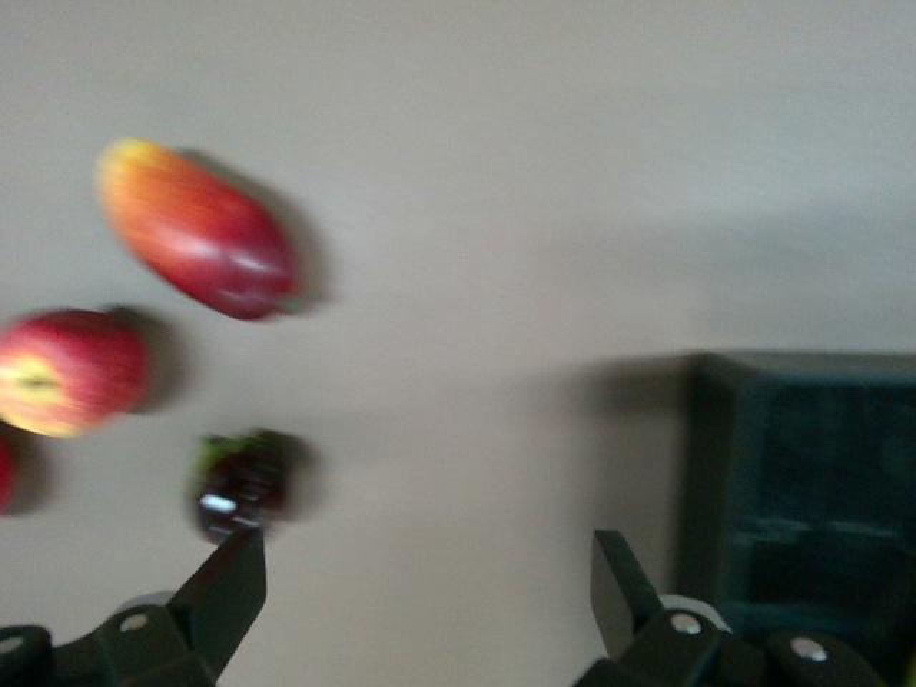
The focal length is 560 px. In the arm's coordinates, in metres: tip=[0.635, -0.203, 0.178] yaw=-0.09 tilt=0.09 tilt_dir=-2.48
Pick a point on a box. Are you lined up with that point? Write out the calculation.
Box: pixel (800, 473)
Where the gripper would land: (465, 407)
Error right in the image ≈ 0.204 m
Error up in the image ≈ -0.042 m
Image right, in the arm's axes = (cos(yaw), sin(yaw)) = (cos(-0.09), sin(-0.09)) = (0.996, -0.090)
Image up, in the arm's axes = (-sin(yaw), cos(yaw)) = (0.090, 0.996)
Move = error right × image right + error up × image up = 0.204 × (0.996, -0.090) + (-0.042) × (0.090, 0.996) = (0.199, -0.060) m
Target = tip + move = (0.635, -0.203) + (0.199, -0.060) = (0.834, -0.263) m
Length of the move = √(0.199² + (-0.060)²) = 0.208 m
Lined up (within 0.02 m)? 0.208 ≥ 0.02, so no
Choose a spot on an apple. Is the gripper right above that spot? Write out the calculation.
Apple: pixel (63, 371)
Where the gripper would land: (465, 407)
Error right in the image ≈ -0.206 m
Error up in the image ≈ 0.037 m
Image right, in the arm's axes = (cos(yaw), sin(yaw)) = (cos(-0.09), sin(-0.09)) = (0.996, -0.090)
Image up, in the arm's axes = (-sin(yaw), cos(yaw)) = (0.090, 0.996)
Move = error right × image right + error up × image up = -0.206 × (0.996, -0.090) + 0.037 × (0.090, 0.996) = (-0.202, 0.055) m
Target = tip + move = (0.635, -0.203) + (-0.202, 0.055) = (0.433, -0.148) m
Length of the move = √((-0.202)² + 0.055²) = 0.209 m
Lined up (within 0.02 m)? 0.209 ≥ 0.02, so no
